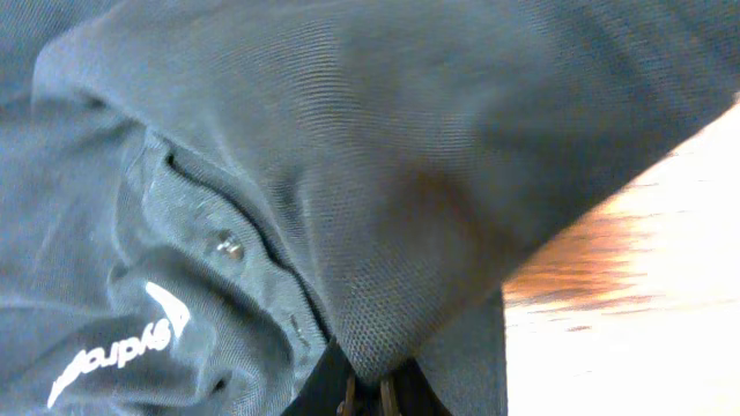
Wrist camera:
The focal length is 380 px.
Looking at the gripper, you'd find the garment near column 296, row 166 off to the left in this shot.
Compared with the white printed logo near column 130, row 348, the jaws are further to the right in the image.
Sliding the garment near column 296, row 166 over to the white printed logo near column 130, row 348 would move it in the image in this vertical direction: down.
